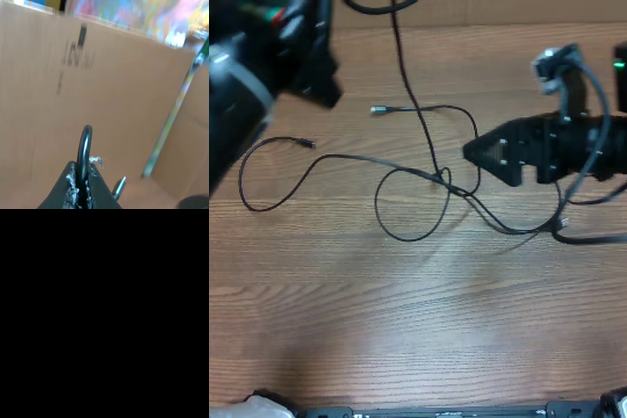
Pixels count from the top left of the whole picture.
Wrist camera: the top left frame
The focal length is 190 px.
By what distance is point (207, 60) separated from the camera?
0.939 metres

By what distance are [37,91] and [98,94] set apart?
0.235 m

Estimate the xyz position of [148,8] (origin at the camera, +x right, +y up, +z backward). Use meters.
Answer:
(0.272, 0.604, -1.215)

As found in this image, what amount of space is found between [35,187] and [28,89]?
41.1 centimetres

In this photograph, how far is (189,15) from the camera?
1.010 metres

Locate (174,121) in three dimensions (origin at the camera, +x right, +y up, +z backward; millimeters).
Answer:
(377, -94, -1078)

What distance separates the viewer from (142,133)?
0.981 m

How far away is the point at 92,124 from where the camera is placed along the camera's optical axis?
759 millimetres

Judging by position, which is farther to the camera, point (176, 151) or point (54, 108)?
point (176, 151)

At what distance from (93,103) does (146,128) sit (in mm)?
381

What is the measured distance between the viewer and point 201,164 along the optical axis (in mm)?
959

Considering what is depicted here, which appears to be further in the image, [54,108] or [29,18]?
[54,108]

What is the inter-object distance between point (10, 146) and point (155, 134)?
29.25 inches

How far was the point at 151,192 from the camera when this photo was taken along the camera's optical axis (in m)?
1.066

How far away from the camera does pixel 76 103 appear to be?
67.4 centimetres

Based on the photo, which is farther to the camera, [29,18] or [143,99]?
[143,99]

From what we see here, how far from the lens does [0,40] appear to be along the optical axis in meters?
0.452
